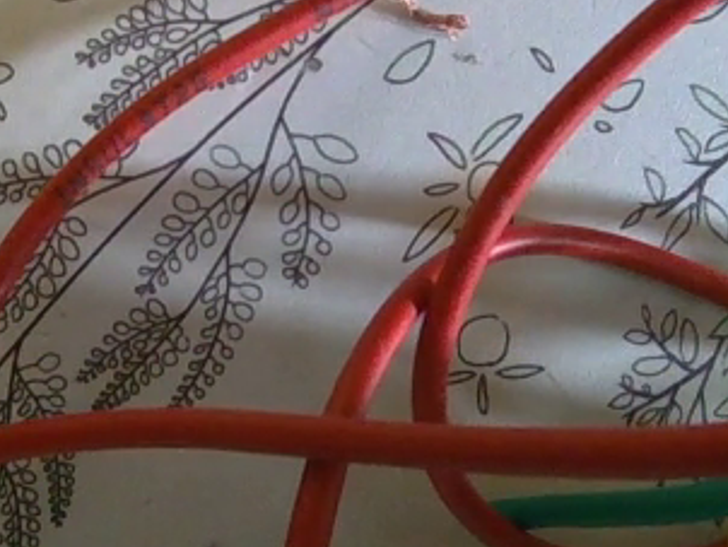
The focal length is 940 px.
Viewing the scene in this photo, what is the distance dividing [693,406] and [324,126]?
5.0 centimetres

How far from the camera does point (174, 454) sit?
9.8 centimetres

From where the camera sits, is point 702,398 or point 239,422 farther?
point 702,398

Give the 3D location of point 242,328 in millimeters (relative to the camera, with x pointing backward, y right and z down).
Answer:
(-99, -13, 6)

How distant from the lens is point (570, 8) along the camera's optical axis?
10.4 centimetres

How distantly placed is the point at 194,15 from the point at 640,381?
0.062 m

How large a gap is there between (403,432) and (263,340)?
0.094 feet

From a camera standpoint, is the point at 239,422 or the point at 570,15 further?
the point at 570,15

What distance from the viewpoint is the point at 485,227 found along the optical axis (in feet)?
0.322

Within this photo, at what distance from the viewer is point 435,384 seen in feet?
0.323

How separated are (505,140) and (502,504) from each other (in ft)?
0.126

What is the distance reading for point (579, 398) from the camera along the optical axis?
105mm

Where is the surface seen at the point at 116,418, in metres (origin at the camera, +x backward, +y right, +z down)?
(-0.088, -0.023, 0.014)

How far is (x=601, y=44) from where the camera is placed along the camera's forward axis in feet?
0.342

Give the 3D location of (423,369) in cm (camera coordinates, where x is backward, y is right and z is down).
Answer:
(-9.8, 0.6, 1.0)

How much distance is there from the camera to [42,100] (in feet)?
0.310

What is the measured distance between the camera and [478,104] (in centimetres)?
10.2

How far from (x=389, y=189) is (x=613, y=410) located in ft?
0.110

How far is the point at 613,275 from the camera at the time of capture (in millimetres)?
105

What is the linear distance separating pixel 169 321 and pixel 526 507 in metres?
0.042
